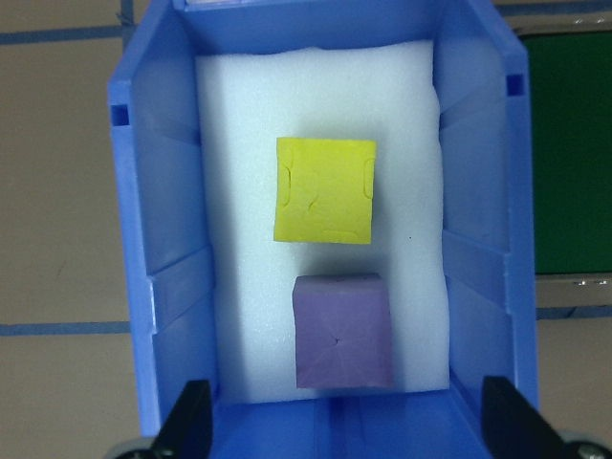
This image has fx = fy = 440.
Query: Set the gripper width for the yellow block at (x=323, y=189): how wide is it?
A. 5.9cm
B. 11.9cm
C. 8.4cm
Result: A
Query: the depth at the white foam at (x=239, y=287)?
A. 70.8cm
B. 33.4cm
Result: B
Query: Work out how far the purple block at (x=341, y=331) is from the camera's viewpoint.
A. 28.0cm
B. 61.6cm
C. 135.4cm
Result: A
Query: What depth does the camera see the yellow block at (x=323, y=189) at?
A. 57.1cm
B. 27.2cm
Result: B
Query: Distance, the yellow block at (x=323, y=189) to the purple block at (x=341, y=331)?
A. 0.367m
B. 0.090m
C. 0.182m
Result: B
